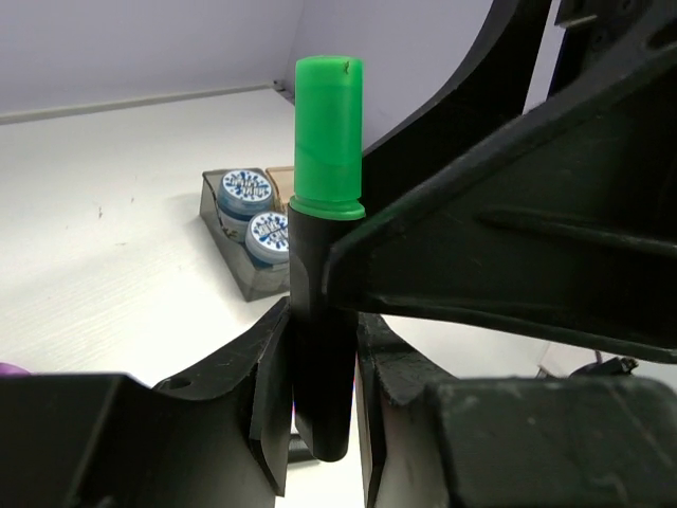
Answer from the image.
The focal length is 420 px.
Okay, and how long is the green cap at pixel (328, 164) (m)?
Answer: Best guess, 0.035 meters.
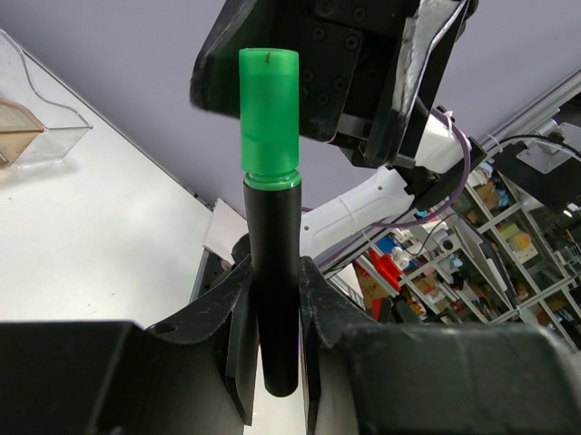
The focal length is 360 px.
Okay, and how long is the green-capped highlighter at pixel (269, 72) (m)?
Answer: Best guess, 0.107 meters.
